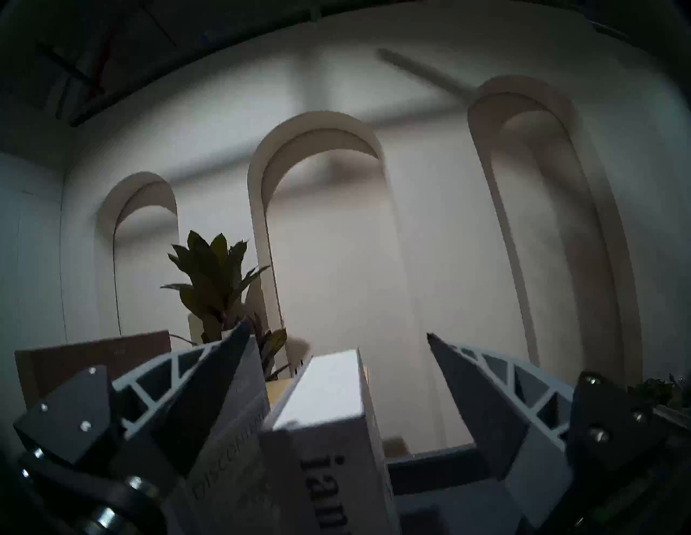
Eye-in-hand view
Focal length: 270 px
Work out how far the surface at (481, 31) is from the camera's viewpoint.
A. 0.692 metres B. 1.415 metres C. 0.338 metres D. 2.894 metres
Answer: B. 1.415 metres
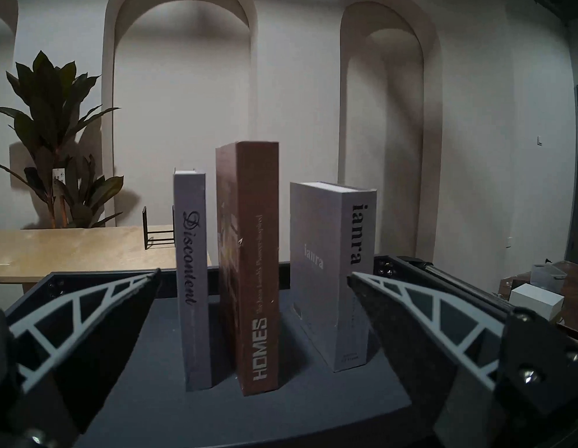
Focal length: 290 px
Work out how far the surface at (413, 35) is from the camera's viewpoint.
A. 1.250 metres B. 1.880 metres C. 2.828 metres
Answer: B. 1.880 metres
